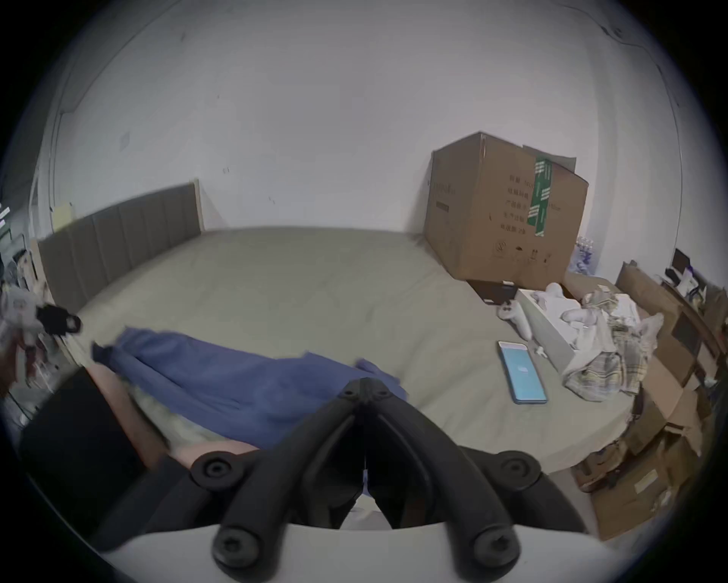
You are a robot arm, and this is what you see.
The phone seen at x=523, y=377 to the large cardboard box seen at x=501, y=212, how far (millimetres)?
524mm.

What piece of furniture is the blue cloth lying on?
Bed

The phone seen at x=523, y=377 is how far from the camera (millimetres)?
332mm.

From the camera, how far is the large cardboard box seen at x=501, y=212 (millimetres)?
591mm.

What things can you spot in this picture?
There is a big cardboard box, a phone, a blue garment, a white box holding some items, a plaid cloth and more cardboard off to the right.

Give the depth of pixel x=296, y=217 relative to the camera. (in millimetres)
1231mm.

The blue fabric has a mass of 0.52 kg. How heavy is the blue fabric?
The blue fabric has a mass of 0.52 kg.

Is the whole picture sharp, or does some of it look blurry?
Some of it looks blurry, and the image is fairly soft overall.

